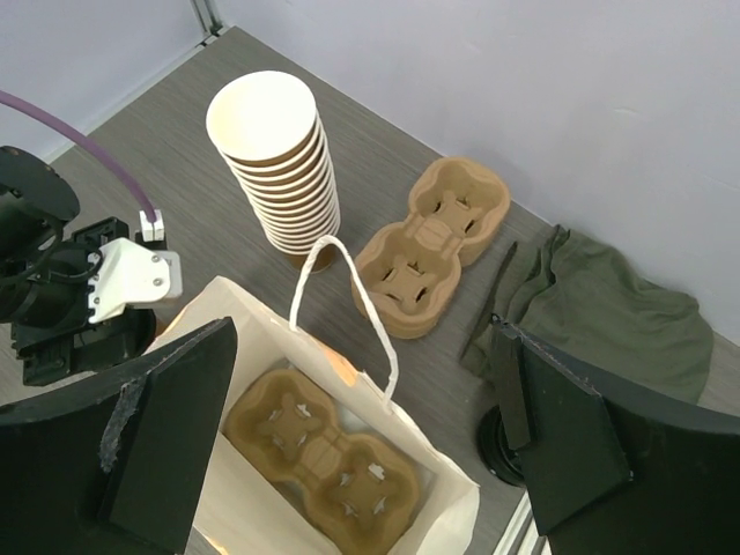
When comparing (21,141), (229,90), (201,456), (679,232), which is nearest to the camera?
(201,456)

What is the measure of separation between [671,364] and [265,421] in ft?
1.54

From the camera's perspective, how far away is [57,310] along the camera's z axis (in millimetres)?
340

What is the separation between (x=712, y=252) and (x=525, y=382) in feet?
1.59

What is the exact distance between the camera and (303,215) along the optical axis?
43.6 cm

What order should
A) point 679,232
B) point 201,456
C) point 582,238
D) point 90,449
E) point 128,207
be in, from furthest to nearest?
point 128,207, point 582,238, point 679,232, point 201,456, point 90,449

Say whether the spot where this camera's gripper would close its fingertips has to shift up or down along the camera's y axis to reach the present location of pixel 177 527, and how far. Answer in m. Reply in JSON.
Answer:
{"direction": "down", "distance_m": 0.042}

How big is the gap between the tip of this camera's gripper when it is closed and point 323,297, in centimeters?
43.6

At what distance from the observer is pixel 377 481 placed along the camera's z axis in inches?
19.51

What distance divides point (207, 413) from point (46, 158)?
74.9 cm

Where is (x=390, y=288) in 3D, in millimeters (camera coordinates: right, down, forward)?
(21, 13, 515)

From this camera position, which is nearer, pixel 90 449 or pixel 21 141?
pixel 90 449

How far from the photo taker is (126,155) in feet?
2.21

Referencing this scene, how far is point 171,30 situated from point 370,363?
0.67 m

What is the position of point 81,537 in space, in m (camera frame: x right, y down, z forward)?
(-0.050, 0.044, 0.077)

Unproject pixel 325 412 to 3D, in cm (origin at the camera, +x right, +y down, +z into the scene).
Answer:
(-5.1, 15.0, 50.1)

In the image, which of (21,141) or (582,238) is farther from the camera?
(21,141)

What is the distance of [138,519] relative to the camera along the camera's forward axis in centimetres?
8.9

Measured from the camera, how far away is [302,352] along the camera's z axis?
1.157 ft

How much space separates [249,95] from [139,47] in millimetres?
524

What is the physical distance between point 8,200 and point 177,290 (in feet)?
0.40

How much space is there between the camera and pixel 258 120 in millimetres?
358

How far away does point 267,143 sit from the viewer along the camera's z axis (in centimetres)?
35.0

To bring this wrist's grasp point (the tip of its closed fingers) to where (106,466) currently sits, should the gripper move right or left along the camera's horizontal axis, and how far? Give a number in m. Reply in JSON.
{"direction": "left", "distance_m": 0.044}

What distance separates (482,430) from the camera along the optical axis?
1.594 feet

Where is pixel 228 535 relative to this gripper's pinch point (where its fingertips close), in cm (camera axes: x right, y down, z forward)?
(-8.5, 14.1, 12.6)
